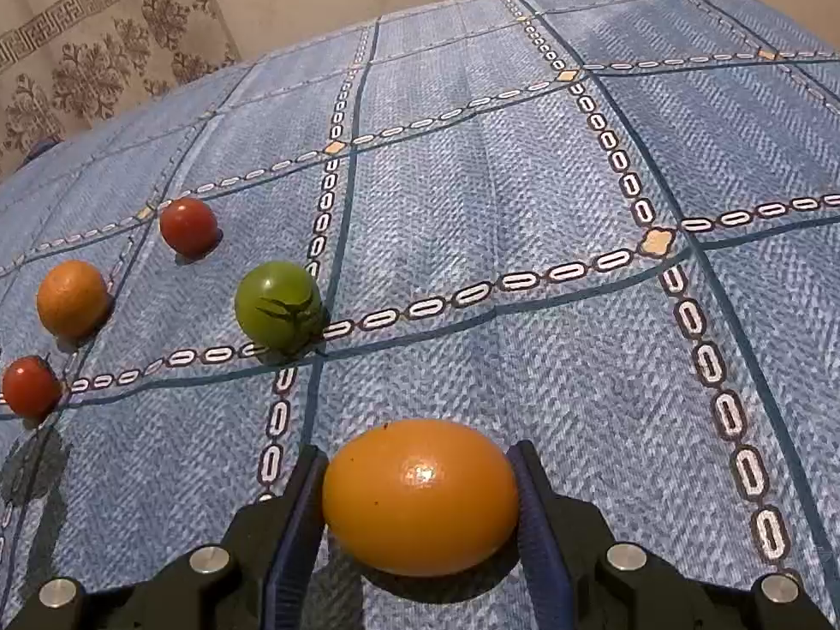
> If the green fruit at (277, 297) tows the red tomato at (29, 382) behind it, which way is the pair heading in the image, left or right?
right
> If columns are counted from the image's left edge, is the green fruit at (277, 297)'s column number minus the smaller orange at (72, 294)'s positive or negative?
positive
